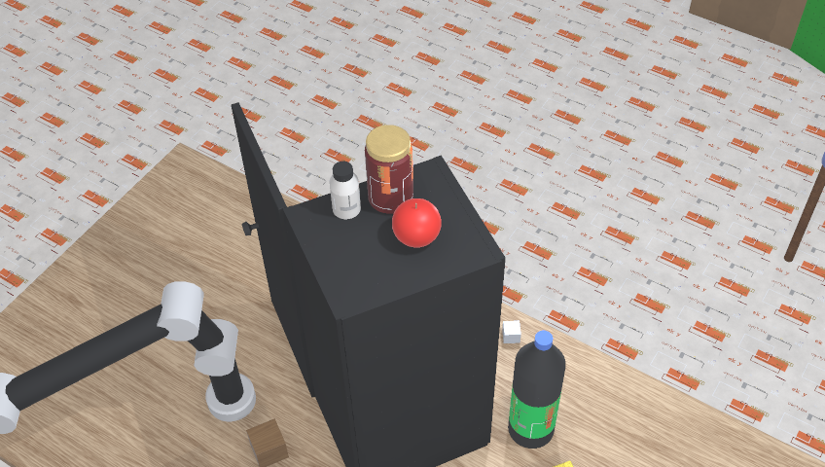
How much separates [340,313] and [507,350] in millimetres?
706

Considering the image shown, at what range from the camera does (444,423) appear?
1.877 metres

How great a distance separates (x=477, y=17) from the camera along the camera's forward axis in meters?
4.096

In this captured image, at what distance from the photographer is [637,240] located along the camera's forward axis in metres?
3.402

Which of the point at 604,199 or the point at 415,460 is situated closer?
the point at 415,460

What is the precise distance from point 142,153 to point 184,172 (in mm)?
1285

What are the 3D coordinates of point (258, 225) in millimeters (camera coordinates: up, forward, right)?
(15, 1988, -286)

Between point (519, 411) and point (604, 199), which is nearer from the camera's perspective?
point (519, 411)

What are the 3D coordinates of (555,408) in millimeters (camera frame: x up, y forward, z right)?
(-314, 1925, 258)

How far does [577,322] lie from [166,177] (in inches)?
53.46

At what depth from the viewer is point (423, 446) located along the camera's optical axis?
190.8 cm

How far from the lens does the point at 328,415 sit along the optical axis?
6.516 feet

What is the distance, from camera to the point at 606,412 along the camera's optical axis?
205.8cm

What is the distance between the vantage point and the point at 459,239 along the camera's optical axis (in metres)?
1.598

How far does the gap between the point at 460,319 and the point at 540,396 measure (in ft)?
0.996

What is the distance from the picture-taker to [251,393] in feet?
6.748

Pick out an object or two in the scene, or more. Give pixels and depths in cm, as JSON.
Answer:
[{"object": "block", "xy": [511, 332], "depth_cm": 213.6}, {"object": "cube", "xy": [268, 443], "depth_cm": 196.5}]

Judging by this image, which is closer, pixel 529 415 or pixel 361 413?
pixel 361 413
